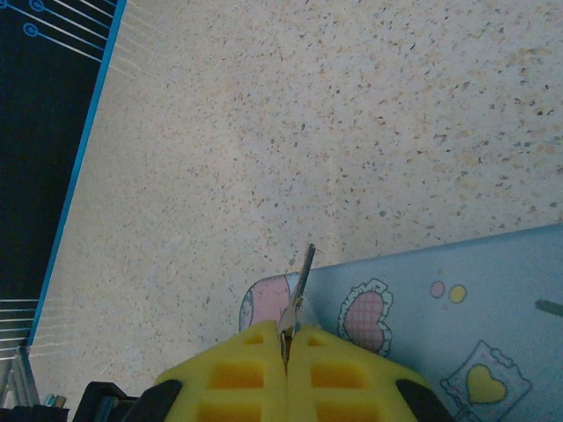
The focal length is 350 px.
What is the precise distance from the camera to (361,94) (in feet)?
0.623

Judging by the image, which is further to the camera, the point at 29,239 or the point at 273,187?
the point at 29,239

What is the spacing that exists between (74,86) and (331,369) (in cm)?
64.5

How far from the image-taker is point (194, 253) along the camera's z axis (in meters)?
0.276

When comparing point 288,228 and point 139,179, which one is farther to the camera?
point 139,179

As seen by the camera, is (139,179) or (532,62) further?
(139,179)

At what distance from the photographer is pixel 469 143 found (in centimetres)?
14.7

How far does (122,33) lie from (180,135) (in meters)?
0.284

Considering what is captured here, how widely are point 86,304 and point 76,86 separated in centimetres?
36.3

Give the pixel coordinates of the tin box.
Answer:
(440,316)

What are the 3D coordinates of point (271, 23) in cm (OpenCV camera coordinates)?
(-0.9, -14.3, 25.6)

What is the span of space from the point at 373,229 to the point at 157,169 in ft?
0.818

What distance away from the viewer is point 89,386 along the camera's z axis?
14.6 cm

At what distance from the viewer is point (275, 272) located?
8.37 inches

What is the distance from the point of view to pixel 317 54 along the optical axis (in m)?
0.218

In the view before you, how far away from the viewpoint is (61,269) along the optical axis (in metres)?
0.512

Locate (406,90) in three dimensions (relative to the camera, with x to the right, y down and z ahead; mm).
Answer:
(62, -62, 171)

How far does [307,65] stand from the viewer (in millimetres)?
222

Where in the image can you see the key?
(299, 286)
